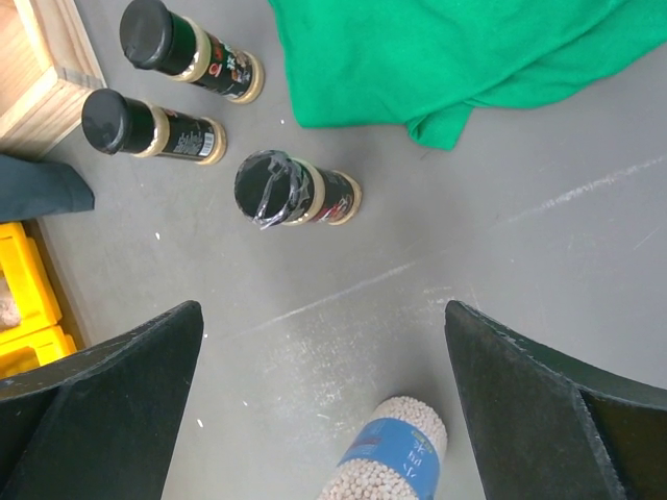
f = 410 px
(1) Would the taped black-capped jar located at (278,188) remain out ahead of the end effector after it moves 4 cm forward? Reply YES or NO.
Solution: YES
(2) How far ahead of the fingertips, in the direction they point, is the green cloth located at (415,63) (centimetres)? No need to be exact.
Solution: 19 cm
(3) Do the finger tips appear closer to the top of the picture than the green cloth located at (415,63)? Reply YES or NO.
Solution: NO
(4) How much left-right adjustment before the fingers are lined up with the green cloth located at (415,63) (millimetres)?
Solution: right by 58 mm
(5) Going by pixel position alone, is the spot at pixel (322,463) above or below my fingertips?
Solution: below
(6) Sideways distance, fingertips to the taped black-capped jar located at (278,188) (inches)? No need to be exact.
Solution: left by 1 in
